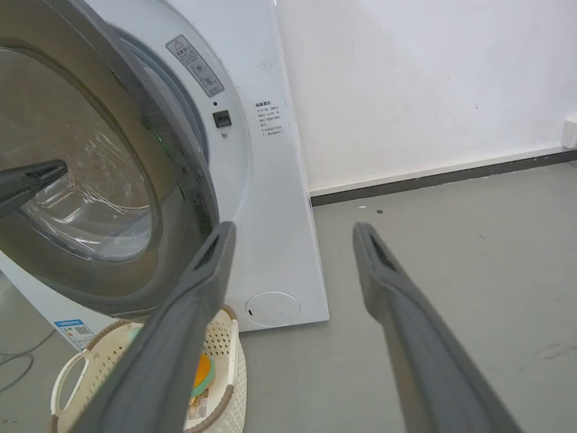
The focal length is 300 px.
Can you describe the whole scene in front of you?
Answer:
A white front-loading washing machine stands on a grey floor with its round door swung open, beside a white wall with a dark baseboard. A cream basket with brown trim sits in front of the machine and holds something orange and green. Two grey gripper fingers reach into the view from the bottom, and a dark pointed object shows at the left edge.
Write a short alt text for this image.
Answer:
Gripper fingers in front of an open white washing machine and a cream basket.
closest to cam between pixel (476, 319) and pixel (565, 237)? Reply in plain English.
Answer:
Pixel (476, 319) is closest.
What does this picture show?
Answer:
It shows a white front-loading washing machine with its round door open and a cream-coloured basket on the floor in front of it.
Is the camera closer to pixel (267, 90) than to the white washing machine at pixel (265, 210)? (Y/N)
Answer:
Y.
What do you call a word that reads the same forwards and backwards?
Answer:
It is called a palindrome.
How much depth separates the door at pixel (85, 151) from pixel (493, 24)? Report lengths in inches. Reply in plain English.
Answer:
Depth difference is 12.9 in.
